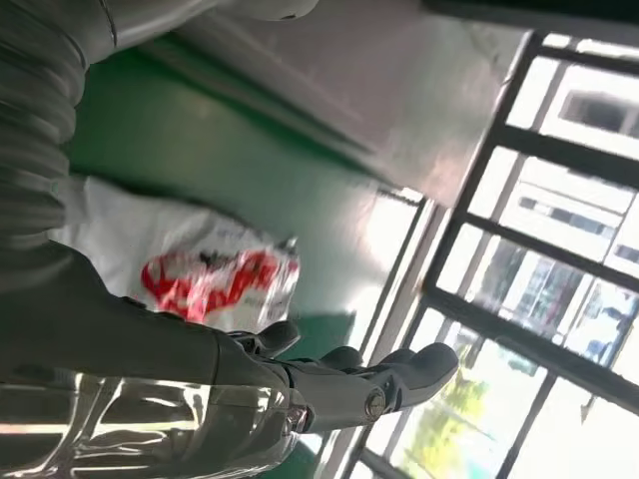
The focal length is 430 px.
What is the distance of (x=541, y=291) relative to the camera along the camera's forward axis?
1.233 metres

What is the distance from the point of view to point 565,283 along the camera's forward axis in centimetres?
119.5

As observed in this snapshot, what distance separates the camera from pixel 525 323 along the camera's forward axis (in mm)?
1254

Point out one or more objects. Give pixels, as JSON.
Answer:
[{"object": "package", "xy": [200, 269]}]

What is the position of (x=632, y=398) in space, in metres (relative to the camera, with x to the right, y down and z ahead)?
(0.835, 0.426, 1.072)

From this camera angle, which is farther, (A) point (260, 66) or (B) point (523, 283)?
(B) point (523, 283)

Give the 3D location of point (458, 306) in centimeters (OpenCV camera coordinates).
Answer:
(44.7, 21.6, 134.3)

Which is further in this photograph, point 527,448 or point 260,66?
point 527,448

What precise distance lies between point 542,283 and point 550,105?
1.692ft

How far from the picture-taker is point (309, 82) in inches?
9.75

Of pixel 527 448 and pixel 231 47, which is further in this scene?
pixel 527 448

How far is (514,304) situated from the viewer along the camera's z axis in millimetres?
1278

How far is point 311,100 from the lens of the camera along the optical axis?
10.11 inches

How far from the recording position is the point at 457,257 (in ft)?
4.475

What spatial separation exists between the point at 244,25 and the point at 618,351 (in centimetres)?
132.8

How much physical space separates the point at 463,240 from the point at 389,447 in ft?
2.637

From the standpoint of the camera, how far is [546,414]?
4.040 ft

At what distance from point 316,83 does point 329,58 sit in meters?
0.017
